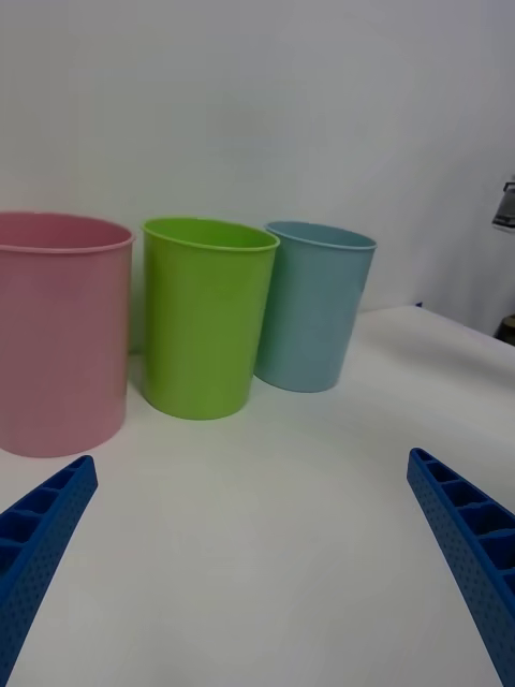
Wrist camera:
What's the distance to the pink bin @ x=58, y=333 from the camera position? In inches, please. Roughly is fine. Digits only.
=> 14
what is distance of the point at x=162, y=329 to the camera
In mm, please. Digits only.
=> 467
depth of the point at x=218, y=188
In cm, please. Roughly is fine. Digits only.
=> 60
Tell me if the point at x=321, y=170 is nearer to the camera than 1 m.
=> Yep
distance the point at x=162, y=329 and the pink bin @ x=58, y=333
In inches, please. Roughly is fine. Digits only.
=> 5
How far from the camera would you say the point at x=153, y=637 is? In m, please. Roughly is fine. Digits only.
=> 0.29
